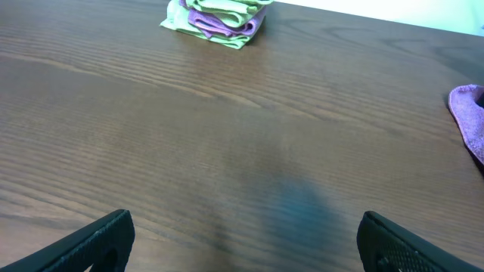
How deep is the cloth at (466, 110) relative to the fingertips, in the gripper's pointing direction?
1) 117 centimeters
2) 254 centimeters
3) 53 centimeters
4) 24 centimeters
4
lateral delta fingertips to the cloth at (466, 110)
1) left 30 centimeters
2) right 30 centimeters
2
